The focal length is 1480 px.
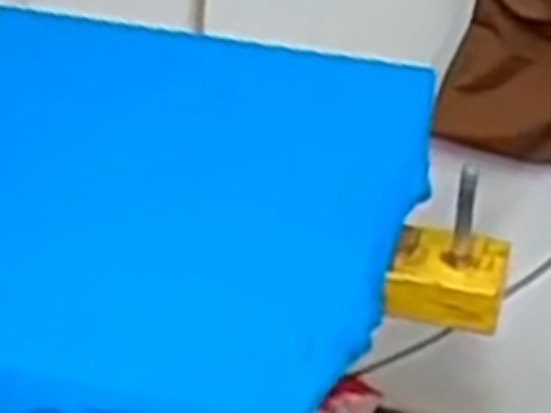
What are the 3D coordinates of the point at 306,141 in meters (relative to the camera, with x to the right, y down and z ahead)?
(0.023, -0.050, 1.140)

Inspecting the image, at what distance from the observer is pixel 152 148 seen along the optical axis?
1167mm

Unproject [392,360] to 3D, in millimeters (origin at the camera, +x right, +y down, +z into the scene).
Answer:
(147, 193, 1855)

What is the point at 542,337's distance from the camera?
1.68m

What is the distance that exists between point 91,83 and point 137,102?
0.133 ft

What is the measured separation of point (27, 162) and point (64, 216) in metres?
0.06

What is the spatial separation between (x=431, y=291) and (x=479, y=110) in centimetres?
69.5

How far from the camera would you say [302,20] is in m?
1.58

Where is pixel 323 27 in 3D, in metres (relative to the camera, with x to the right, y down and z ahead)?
(0.051, -0.190, 1.581)

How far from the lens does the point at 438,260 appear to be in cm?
100.6

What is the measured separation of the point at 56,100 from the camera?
1.18m

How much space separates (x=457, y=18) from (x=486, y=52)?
0.06m

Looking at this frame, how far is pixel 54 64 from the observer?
1195 millimetres

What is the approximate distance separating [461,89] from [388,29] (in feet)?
0.40

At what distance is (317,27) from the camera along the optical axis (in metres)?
1.58

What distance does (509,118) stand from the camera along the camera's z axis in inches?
65.39

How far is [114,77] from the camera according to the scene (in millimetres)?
1183
